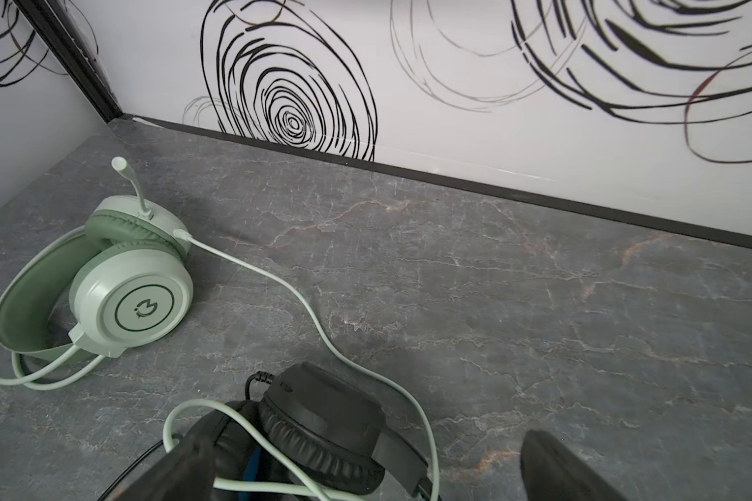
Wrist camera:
Quick check: fingertips to the mint-green headset at (118,258), along the approach axis, how far?
=> 21.7 centimetres
Where does the mint-green headset at (118,258) sit laterally compared with the fingertips?
=> 22.7 centimetres to the left
